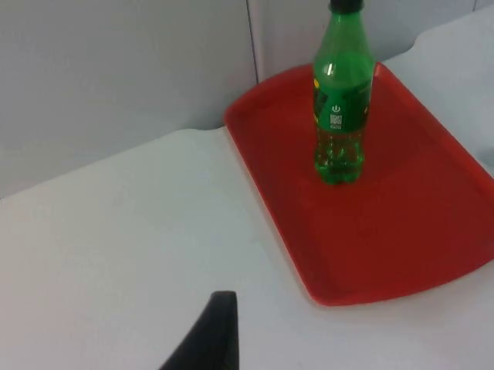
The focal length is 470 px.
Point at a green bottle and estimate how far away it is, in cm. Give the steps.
Position in the image: (343, 63)
Edges: (314, 91), (370, 91)
Size in pixels = 370 - 314 = 56 px
True size ≈ 5.7 cm
Distance = focal length * true size / size in pixels = 470 * 5.7 / 56 = 47.8 cm
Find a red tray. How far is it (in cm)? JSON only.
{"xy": [394, 234], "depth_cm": 53.9}
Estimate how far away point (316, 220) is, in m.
0.563
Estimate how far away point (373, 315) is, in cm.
48.5
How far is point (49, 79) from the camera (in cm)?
55.6
